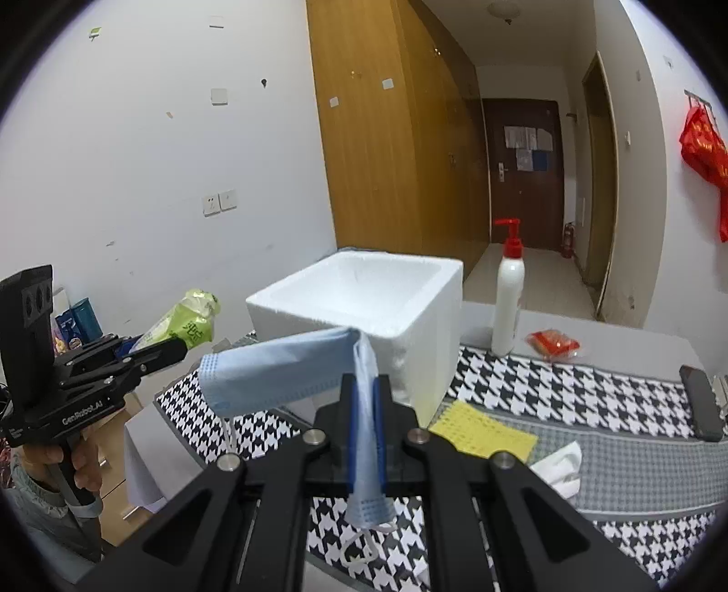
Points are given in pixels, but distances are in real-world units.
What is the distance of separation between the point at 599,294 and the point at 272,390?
2.76 metres

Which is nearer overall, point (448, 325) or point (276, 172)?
point (448, 325)

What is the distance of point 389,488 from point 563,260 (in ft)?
11.90

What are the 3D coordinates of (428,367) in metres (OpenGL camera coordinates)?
(0.056, -0.050, -0.238)

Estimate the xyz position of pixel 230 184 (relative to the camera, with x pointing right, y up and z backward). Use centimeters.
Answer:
(-60.1, 56.1, -105.4)

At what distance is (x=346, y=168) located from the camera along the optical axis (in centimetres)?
145.5

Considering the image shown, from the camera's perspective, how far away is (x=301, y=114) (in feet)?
4.14

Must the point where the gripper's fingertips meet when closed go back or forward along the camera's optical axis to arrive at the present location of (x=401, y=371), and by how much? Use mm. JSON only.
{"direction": "forward", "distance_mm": 63}

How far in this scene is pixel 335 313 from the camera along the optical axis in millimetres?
215

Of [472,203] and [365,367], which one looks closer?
[365,367]

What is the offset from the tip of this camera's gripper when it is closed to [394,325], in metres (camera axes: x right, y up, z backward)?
(0.019, 0.026, -0.060)

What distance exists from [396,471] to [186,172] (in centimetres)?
124.1

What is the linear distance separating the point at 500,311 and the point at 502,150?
3.54 meters

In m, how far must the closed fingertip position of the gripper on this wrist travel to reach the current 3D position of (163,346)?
0.14

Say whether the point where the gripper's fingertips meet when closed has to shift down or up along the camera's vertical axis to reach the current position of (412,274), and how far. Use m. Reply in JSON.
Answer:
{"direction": "up", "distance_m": 0.078}

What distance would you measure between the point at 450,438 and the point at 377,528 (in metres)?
0.11

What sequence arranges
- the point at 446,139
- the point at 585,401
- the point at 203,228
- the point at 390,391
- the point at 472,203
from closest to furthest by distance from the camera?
1. the point at 390,391
2. the point at 585,401
3. the point at 203,228
4. the point at 446,139
5. the point at 472,203

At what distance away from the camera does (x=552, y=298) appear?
1.96 m

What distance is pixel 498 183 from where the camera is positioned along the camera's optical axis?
3.04 metres

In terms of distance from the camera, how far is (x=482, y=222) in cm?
293.6

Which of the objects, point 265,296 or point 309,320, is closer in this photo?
point 309,320

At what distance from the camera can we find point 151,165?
0.72m

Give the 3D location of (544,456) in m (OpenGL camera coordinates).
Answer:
(0.186, -0.152, -0.215)

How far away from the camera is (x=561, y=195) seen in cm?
263.2

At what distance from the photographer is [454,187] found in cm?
183.7

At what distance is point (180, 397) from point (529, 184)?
383.3 centimetres

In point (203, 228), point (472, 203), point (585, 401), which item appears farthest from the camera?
point (472, 203)
